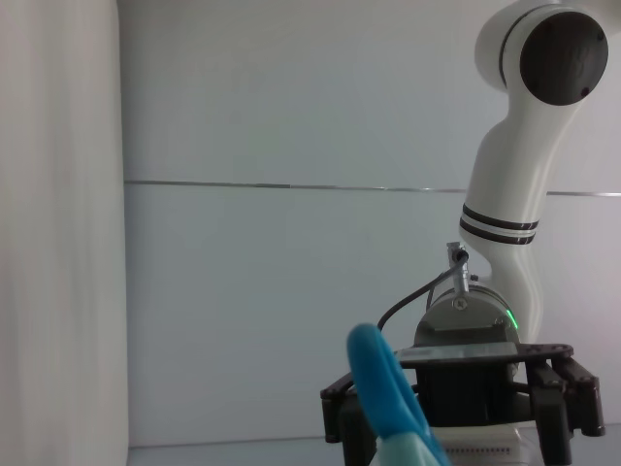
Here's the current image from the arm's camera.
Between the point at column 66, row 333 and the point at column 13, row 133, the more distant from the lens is the point at column 66, row 333.
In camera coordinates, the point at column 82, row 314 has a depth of 52.4 cm.
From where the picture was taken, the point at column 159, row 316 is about 80.6 cm away.
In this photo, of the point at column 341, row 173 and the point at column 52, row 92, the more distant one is the point at column 341, row 173.
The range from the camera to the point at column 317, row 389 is 87.0 cm.
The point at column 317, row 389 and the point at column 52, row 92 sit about 59.0 cm from each other.
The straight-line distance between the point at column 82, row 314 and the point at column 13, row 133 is 22.7 cm.
